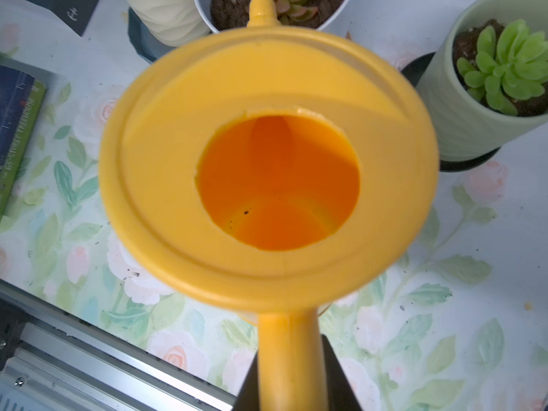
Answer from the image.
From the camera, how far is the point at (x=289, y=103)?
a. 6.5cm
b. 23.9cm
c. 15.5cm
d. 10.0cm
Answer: a
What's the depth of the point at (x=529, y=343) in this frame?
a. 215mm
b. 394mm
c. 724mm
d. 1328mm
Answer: a
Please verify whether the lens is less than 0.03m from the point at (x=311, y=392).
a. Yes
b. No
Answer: b
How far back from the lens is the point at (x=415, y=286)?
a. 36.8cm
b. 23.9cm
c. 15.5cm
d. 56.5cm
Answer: b
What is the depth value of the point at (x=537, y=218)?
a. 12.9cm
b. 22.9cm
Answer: b
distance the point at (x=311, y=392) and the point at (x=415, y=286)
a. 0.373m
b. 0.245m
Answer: b
